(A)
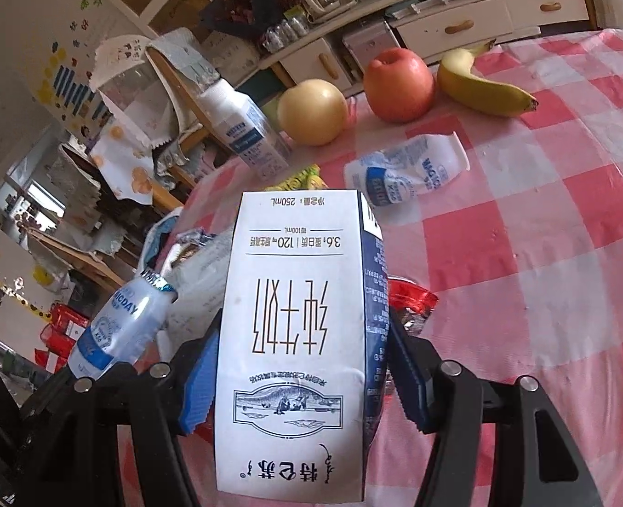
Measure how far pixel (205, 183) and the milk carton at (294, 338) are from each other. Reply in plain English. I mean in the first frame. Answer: Around 18.8 in.
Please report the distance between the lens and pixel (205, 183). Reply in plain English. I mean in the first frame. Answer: I'd estimate 19.7 in.
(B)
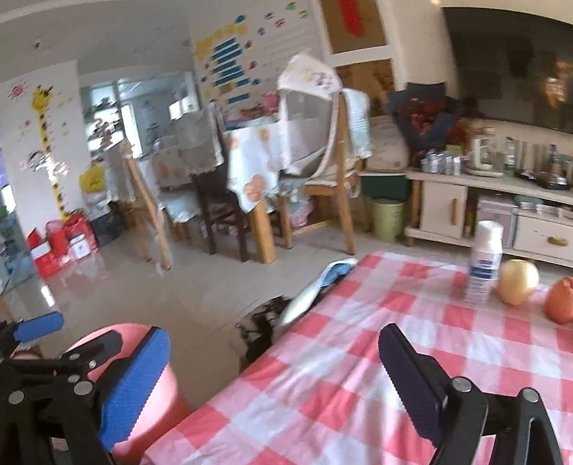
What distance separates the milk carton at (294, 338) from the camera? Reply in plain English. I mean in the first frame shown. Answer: 3.8 in.
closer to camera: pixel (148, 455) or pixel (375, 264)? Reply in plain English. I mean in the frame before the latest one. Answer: Pixel (148, 455).
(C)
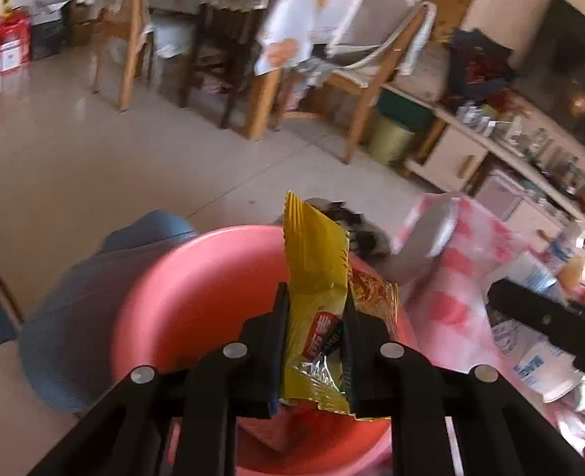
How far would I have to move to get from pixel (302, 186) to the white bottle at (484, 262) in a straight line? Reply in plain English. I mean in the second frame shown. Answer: Best guess: 48.1 in.
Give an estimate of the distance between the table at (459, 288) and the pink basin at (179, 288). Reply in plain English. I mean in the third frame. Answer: It comes to 13.6 in.
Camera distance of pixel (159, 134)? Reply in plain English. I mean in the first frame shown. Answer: Roughly 45.1 in.
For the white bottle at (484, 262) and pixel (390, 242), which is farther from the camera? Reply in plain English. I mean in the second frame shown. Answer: Pixel (390, 242) lies farther out.
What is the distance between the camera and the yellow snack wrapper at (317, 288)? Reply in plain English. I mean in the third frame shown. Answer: Maybe 4.2 in.
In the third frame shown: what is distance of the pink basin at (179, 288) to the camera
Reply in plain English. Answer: Maybe 9.5 in.
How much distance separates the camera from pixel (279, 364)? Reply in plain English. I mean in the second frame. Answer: 13.6 in, roughly.
